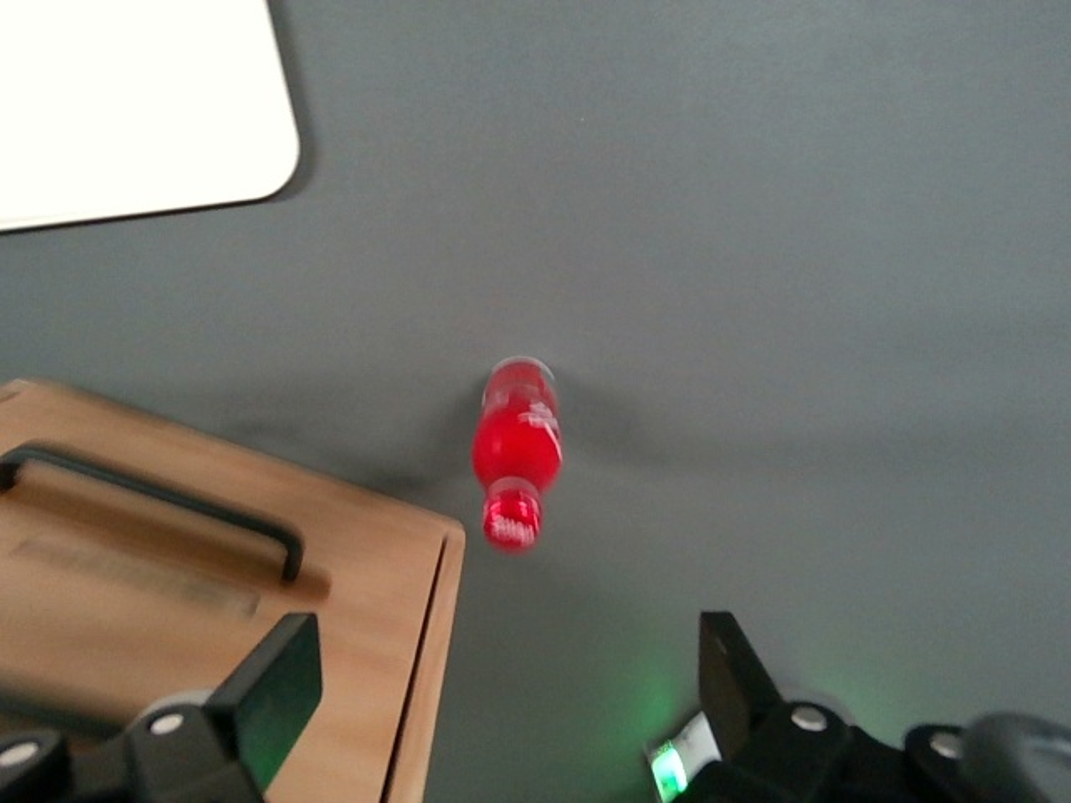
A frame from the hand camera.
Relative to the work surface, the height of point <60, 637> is 19 centimetres.
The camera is 43 centimetres above the work surface.
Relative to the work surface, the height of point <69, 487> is 9 centimetres.
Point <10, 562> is 16 centimetres above the work surface.
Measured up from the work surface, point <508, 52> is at 0 centimetres.
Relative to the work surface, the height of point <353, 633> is 14 centimetres.
